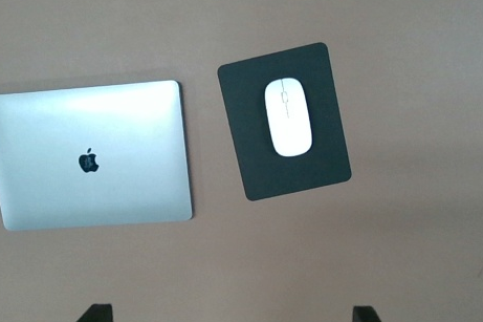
**Question:** Real-world size check: the white mouse or the laptop, which is smaller?
A: the laptop B: the white mouse
**Answer:** B

**Question:** camera frame: the location of the white mouse at (283,95) relative to the laptop at (94,155), as left/right, up/down, forward/back distances?
A: right: 11.1 inches, down: 3.3 inches, back: 1.4 inches B: left: 11.1 inches, down: 3.3 inches, back: 1.4 inches C: left: 11.1 inches, up: 3.3 inches, back: 1.4 inches D: right: 11.1 inches, up: 3.3 inches, back: 1.4 inches
**Answer:** D

